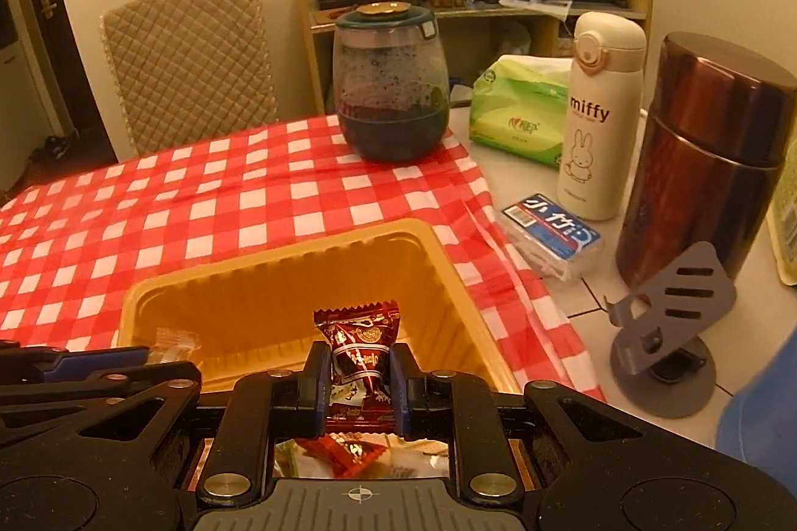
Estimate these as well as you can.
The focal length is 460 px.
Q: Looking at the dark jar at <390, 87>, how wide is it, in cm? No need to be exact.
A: 12 cm
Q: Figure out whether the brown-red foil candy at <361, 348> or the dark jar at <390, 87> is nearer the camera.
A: The brown-red foil candy
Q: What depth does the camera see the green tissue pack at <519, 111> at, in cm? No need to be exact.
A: 46 cm
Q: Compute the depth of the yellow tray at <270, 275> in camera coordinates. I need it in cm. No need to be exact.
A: 30 cm
